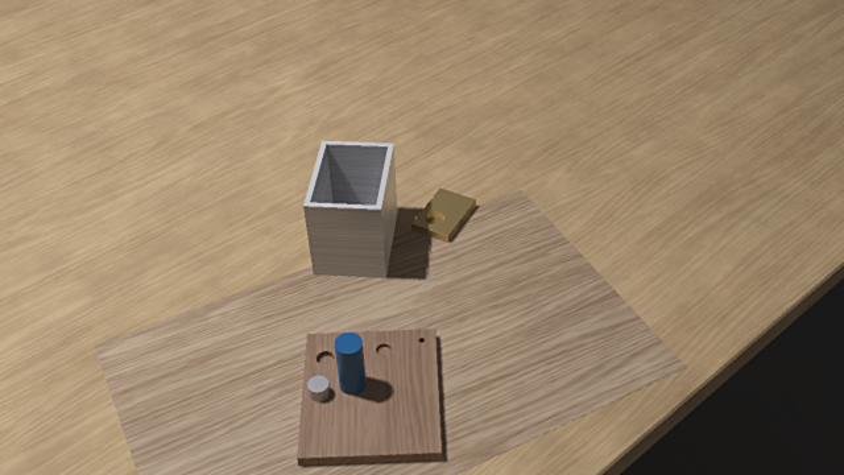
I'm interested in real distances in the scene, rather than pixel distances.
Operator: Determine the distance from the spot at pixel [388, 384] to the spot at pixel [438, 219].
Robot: 21.6 cm
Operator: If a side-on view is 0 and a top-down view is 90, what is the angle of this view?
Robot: 43 deg
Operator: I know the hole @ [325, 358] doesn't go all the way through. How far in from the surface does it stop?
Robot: 0.6 cm
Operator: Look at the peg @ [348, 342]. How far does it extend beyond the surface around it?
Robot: 5.2 cm
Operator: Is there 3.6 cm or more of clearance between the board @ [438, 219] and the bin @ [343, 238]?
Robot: No
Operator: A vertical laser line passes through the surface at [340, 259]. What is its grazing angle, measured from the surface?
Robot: 0 deg
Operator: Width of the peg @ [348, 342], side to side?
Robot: 2.2 cm
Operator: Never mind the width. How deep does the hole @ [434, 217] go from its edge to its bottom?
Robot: 0.7 cm
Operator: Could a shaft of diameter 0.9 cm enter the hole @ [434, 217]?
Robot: Yes
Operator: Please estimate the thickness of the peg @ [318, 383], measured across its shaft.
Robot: 1.7 cm
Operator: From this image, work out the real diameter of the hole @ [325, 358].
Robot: 1.5 cm
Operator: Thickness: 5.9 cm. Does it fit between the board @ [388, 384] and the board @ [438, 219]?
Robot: Yes
